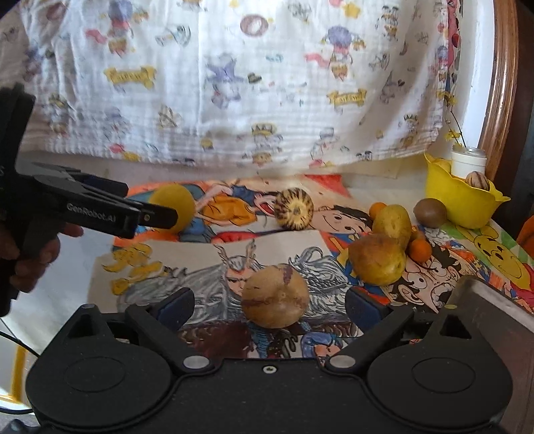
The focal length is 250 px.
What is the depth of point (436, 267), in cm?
28.4
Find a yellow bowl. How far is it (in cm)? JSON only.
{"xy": [464, 207], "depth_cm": 36.2}
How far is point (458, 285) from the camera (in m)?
0.238
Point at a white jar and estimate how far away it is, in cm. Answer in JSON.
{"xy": [467, 162], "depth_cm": 34.9}
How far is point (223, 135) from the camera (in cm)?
30.8
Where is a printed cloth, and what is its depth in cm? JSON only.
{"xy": [267, 83], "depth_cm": 28.5}
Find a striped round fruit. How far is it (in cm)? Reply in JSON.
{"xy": [295, 208], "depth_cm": 28.9}
